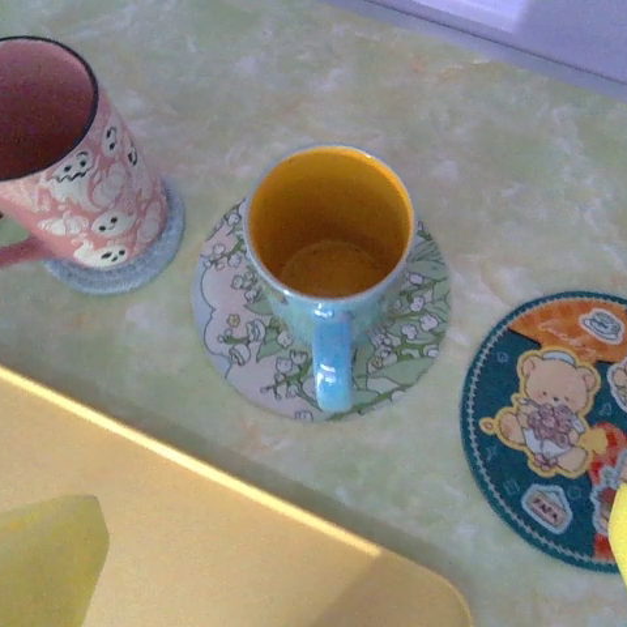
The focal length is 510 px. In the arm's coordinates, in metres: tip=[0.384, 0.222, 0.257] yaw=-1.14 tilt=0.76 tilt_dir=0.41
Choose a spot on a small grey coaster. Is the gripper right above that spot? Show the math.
Small grey coaster: at (137, 273)
Going straight down, the gripper lands at: (351, 493)
Error right in the image ≈ -0.146 m
Error up in the image ≈ 0.147 m
Image right, in the arm's axes = (cos(yaw), sin(yaw)) = (cos(-1.14), sin(-1.14)) = (0.418, -0.909)
Image up, in the arm's axes = (-sin(yaw), cos(yaw)) = (0.909, 0.418)
Move = error right × image right + error up × image up = -0.146 × (0.418, -0.909) + 0.147 × (0.909, 0.418) = (0.073, 0.194) m
Goal = tip + move = (0.384, 0.222) + (0.073, 0.194) = (0.457, 0.416) m
Distance to move = √(0.073² + 0.194²) = 0.207 m
Lined up (within 0.02 m)? 0.207 ≥ 0.02, so no
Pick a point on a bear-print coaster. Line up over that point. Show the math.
Bear-print coaster: at (589, 395)
Going straight down, the gripper lands at: (351, 493)
Error right in the image ≈ 0.161 m
Error up in the image ≈ 0.059 m
Image right, in the arm's axes = (cos(yaw), sin(yaw)) = (cos(-1.14), sin(-1.14)) = (0.418, -0.909)
Image up, in the arm's axes = (-sin(yaw), cos(yaw)) = (0.909, 0.418)
Move = error right × image right + error up × image up = 0.161 × (0.418, -0.909) + 0.059 × (0.909, 0.418) = (0.121, -0.122) m
Goal = tip + move = (0.384, 0.222) + (0.121, -0.122) = (0.505, 0.100) m
Distance to move = √(0.121² + (-0.122)²) = 0.172 m
Lined up before moving (within 0.02 m)? 0.172 ≥ 0.02, so no
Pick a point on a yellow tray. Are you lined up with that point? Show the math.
Yellow tray: at (207, 549)
Going straight down, the gripper lands at: (351, 493)
Error right in the image ≈ -0.089 m
Error up in the image ≈ -0.030 m
Image right, in the arm's axes = (cos(yaw), sin(yaw)) = (cos(-1.14), sin(-1.14)) = (0.418, -0.909)
Image up, in the arm's axes = (-sin(yaw), cos(yaw)) = (0.909, 0.418)
Move = error right × image right + error up × image up = -0.089 × (0.418, -0.909) + (-0.030) × (0.909, 0.418) = (-0.064, 0.068) m
Goal = tip + move = (0.384, 0.222) + (-0.064, 0.068) = (0.320, 0.290) m
Distance to move = √((-0.064)² + 0.068²) = 0.093 m
Lined up (within 0.02 m)? 0.093 ≥ 0.02, so no
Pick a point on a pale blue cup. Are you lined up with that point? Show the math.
Pale blue cup: at (325, 196)
Going straight down, the gripper lands at: (351, 493)
Error right in the image ≈ -0.011 m
Error up in the image ≈ 0.163 m
Image right, in the arm's axes = (cos(yaw), sin(yaw)) = (cos(-1.14), sin(-1.14)) = (0.418, -0.909)
Image up, in the arm's axes = (-sin(yaw), cos(yaw)) = (0.909, 0.418)
Move = error right × image right + error up × image up = -0.011 × (0.418, -0.909) + 0.163 × (0.909, 0.418) = (0.144, 0.078) m
Goal = tip + move = (0.384, 0.222) + (0.144, 0.078) = (0.528, 0.300) m
Distance to move = √(0.144² + 0.078²) = 0.164 m
Lined up (within 0.02 m)? 0.164 ≥ 0.02, so no
